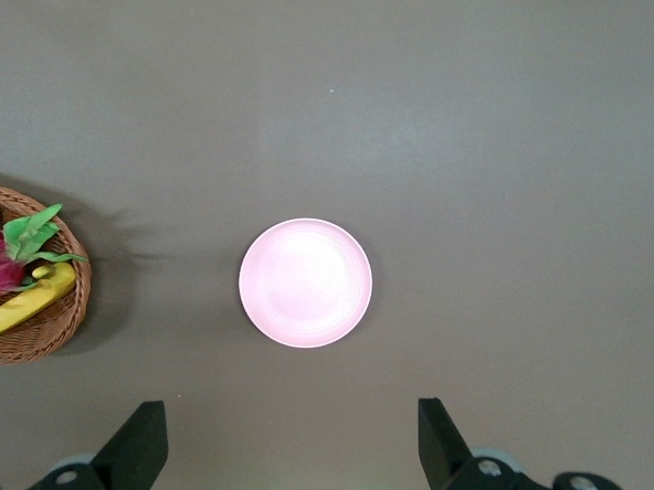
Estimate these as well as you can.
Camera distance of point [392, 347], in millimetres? 676
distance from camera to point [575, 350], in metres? 0.690
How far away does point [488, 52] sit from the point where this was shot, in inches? 24.7
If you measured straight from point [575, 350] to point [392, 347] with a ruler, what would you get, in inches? 11.7
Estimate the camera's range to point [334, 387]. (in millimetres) 681
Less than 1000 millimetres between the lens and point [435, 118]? Yes.
